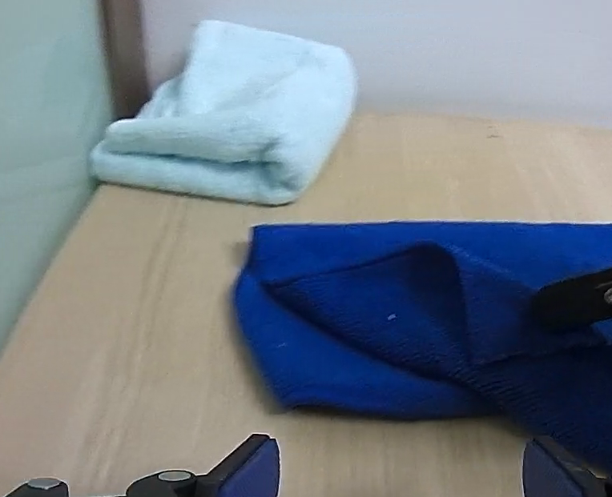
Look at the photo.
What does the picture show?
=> A light blue towel and a dark blue towel lie on a light wooden surface, with dark gripper parts at the edges of the view.
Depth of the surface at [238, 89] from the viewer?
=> I'd estimate 407 mm.
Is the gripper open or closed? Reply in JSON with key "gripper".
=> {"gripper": "open"}
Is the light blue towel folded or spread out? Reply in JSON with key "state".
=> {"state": "folded"}
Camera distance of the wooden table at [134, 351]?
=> 268 mm or so.
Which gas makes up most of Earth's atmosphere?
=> Nitrogen
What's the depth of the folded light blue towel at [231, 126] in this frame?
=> 351 mm, roughly.
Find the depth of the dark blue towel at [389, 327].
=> Roughly 245 mm.
